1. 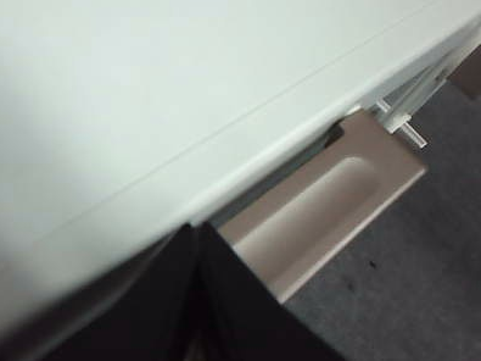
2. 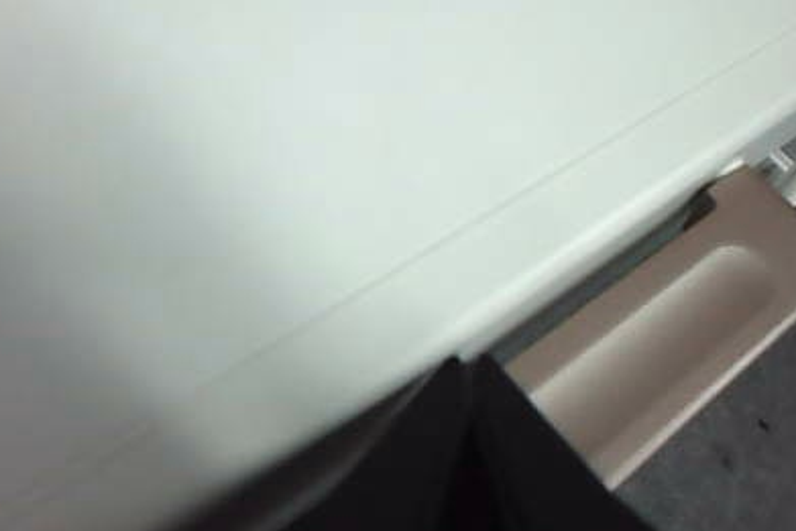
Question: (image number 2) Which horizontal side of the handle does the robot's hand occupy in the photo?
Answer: left

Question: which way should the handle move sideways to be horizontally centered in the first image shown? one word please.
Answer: left

